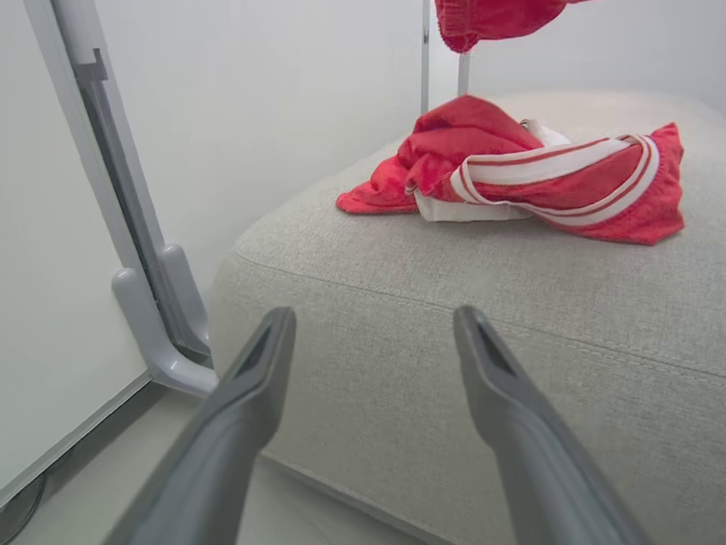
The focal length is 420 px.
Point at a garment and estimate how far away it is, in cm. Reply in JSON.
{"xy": [474, 170], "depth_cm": 29.8}
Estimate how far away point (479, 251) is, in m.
0.320
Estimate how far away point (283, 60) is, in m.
0.777
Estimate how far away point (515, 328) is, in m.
0.276
